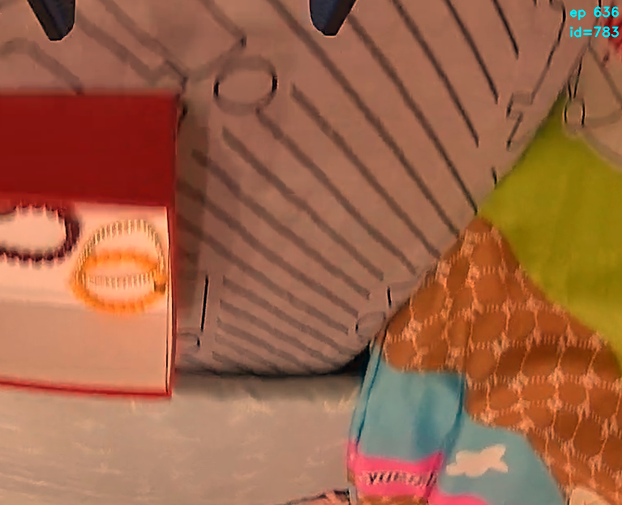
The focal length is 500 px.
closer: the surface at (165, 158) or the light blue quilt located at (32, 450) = The surface at (165, 158).
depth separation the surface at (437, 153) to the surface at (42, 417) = 0.15 metres.
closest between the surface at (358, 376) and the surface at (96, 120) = The surface at (96, 120).
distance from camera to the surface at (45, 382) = 0.28 metres.
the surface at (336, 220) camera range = 0.27 metres.
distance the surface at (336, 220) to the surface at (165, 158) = 0.13 metres.
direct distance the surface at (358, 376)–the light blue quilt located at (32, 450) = 0.38 metres.
